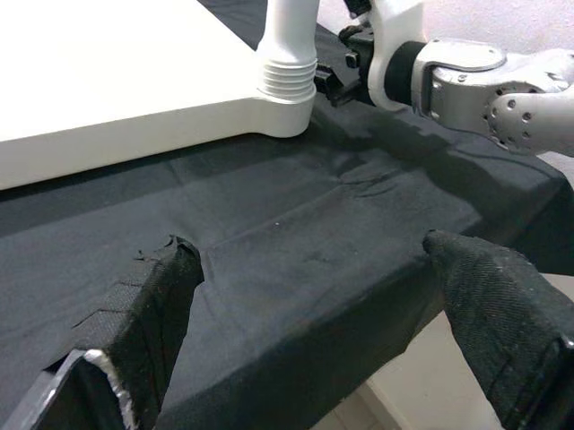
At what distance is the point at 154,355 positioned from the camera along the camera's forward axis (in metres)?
0.07

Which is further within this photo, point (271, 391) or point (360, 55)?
point (360, 55)

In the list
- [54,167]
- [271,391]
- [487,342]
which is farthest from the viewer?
[54,167]

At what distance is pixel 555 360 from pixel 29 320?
0.22 meters

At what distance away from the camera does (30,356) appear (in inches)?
6.90

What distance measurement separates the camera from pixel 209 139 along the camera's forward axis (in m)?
0.31

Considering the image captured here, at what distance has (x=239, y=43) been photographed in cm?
37.8

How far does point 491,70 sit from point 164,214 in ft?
0.80

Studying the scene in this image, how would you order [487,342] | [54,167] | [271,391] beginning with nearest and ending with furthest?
[487,342], [271,391], [54,167]

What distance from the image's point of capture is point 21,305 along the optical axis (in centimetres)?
19.4

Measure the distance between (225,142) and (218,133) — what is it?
0.01 metres

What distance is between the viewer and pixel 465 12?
39.2cm

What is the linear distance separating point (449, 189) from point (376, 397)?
1.936 ft

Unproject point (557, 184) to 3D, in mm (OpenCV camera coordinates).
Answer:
(246, -28, 333)

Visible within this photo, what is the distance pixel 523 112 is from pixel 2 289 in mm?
322

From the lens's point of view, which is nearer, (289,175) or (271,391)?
(271,391)

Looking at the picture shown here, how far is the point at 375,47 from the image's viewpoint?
288 millimetres

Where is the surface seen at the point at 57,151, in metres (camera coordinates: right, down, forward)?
(-0.161, -0.044, 0.252)

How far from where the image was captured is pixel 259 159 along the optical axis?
31.1 cm

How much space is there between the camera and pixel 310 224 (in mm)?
264

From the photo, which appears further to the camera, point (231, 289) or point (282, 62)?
point (282, 62)

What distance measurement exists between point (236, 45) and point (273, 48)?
108 millimetres

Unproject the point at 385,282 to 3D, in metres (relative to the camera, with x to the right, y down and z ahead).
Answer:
(0.062, 0.044, 0.238)
